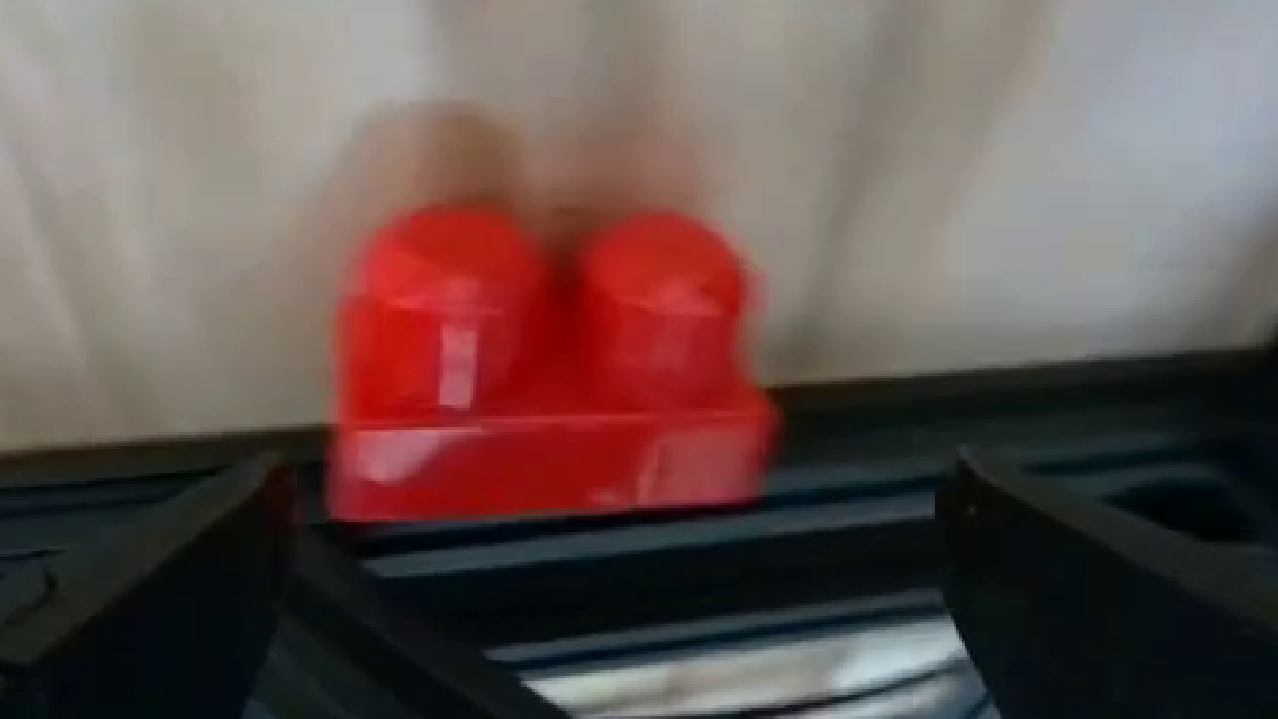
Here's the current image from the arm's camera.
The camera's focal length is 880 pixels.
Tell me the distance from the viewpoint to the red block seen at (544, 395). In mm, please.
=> 125 millimeters.
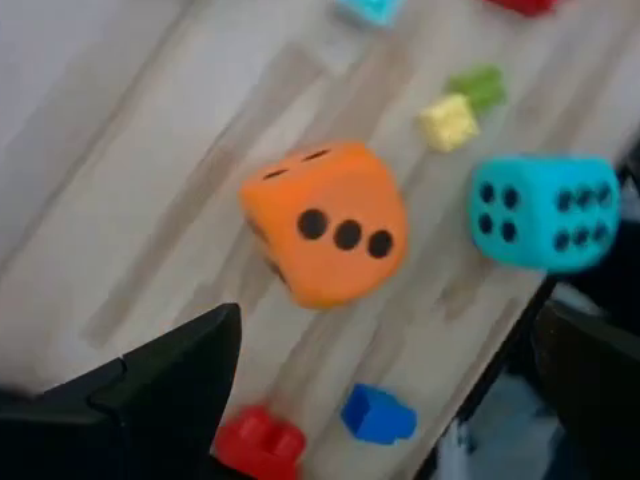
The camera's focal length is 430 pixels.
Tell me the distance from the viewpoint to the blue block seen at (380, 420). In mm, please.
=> 344 millimeters.
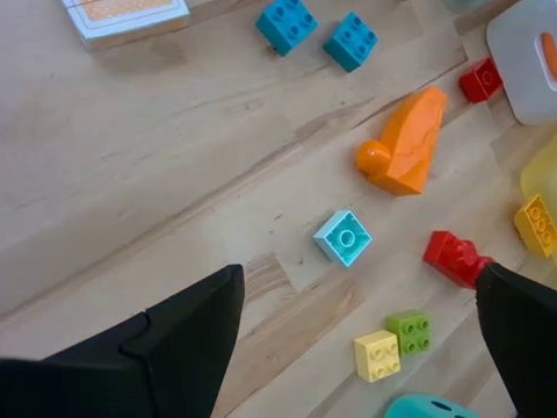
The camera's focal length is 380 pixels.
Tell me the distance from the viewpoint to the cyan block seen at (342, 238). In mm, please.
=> 298 millimeters.
